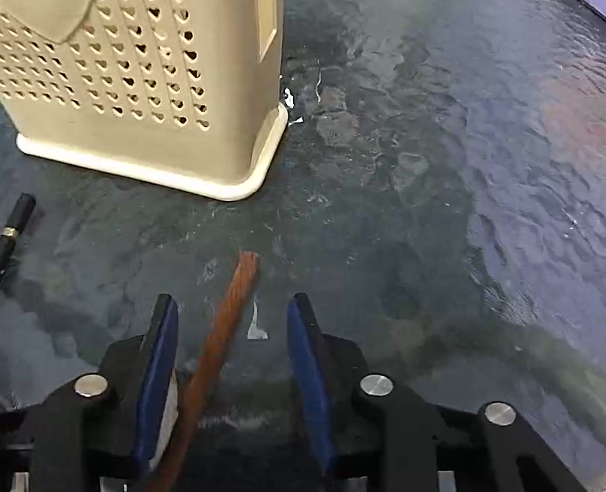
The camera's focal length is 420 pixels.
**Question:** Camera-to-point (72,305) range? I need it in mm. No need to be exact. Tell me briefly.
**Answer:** About 143mm.

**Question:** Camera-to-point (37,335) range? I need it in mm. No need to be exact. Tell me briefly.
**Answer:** About 135mm.

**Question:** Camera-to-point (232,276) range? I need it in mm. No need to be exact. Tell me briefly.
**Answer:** About 154mm.

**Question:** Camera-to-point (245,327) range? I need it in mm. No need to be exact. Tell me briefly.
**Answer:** About 144mm.

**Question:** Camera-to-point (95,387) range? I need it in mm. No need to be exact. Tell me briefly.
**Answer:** About 73mm.

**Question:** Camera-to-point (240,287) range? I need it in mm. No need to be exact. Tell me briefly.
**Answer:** About 148mm.

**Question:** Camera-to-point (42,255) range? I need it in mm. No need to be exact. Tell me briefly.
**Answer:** 152mm from the camera.

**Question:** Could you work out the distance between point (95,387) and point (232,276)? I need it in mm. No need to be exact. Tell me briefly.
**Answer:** Somewhere around 84mm.

